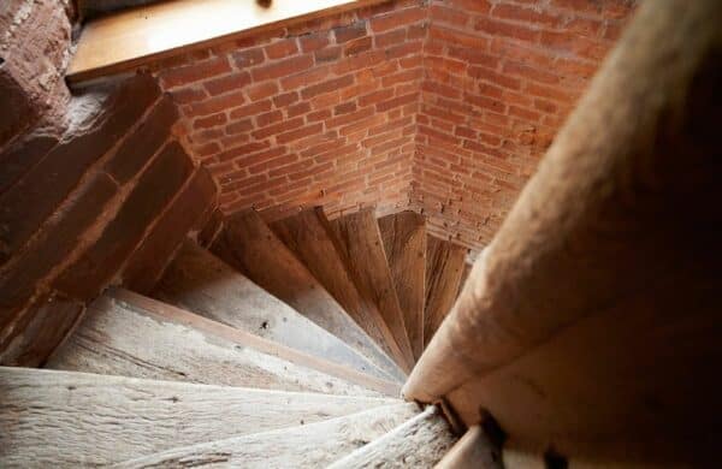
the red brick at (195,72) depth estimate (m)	1.6
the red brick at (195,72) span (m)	0.2
